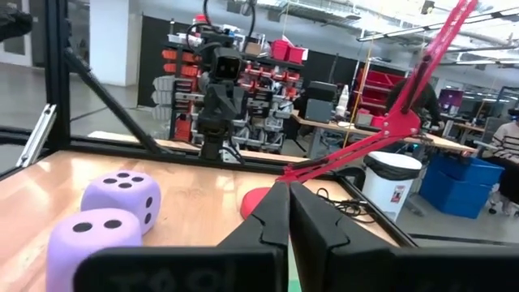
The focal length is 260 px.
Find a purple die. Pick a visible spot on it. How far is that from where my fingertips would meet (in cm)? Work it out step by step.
Where the fingertips would meet: at (286, 192), depth ~ 10.9 cm
Purple die: at (125, 190), depth ~ 35.5 cm
Ahead = object depth - fingertip depth = 35.5 - 10.9 = 24.6 cm
Right of the fingertips ~ -19.6 cm
Down from the fingertips ~ 3.9 cm
Total distance = sqrt(ahead**2 + right**2 + down**2) = sqrt(24.6**2 + (-19.6)**2 + 3.9**2) = 31.7 cm
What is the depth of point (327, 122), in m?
2.314
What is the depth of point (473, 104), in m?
4.794
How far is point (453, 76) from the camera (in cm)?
485.6
